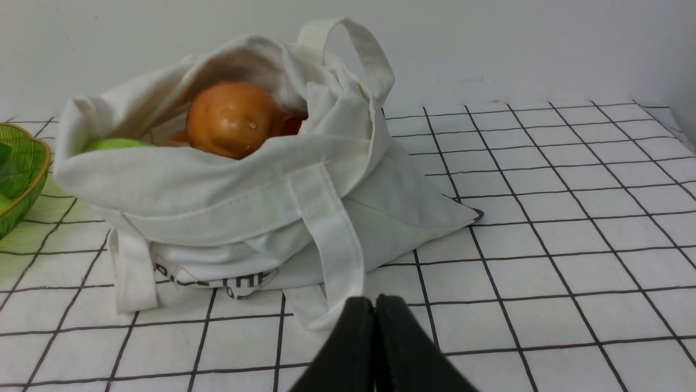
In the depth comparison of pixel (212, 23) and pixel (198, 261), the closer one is pixel (198, 261).
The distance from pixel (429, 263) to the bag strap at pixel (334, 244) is 12.1 cm.
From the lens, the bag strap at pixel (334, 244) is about 28.2 cm away.
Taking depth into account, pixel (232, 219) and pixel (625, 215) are 33.3 cm apart.
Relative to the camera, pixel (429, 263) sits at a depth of 37.9 cm.
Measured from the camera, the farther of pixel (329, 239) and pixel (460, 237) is pixel (460, 237).
